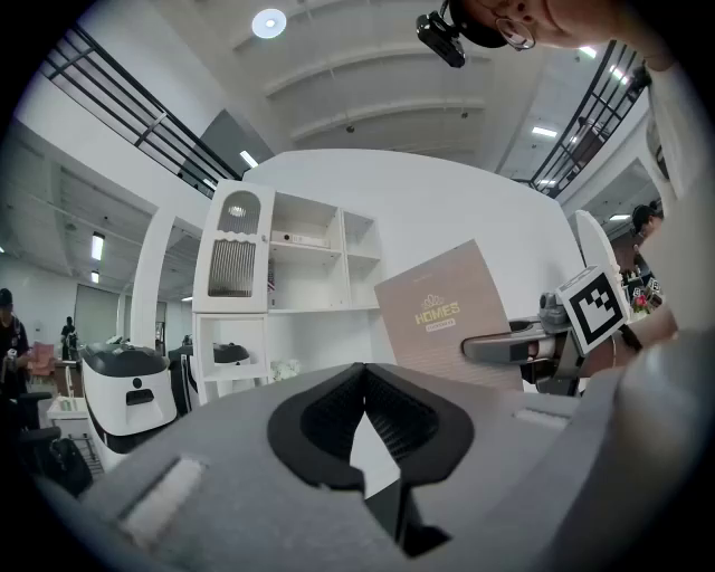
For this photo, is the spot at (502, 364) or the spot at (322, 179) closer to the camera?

The spot at (502, 364)

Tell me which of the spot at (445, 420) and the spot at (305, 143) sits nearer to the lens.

The spot at (445, 420)

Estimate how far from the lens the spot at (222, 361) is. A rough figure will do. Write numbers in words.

Ninety-nine centimetres

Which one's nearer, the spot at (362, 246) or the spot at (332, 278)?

The spot at (332, 278)

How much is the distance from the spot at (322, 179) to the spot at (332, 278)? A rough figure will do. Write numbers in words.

One hundred nineteen centimetres

